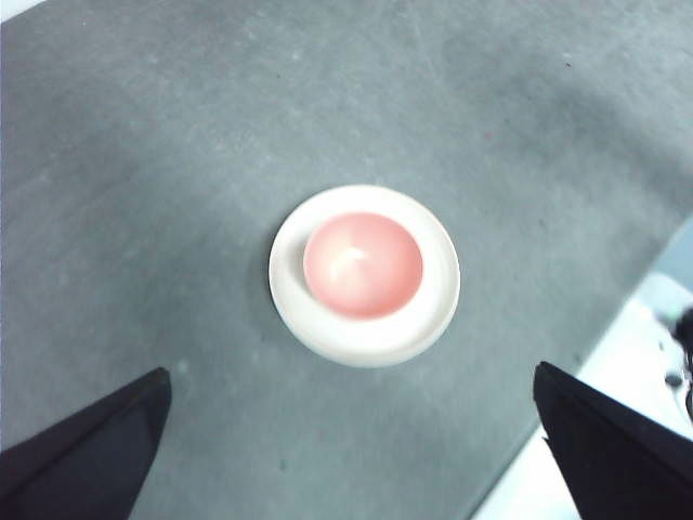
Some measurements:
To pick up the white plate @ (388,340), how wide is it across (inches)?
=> I'd put it at 7.9 inches.
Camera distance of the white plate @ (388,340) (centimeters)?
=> It's 50.2 centimeters away.
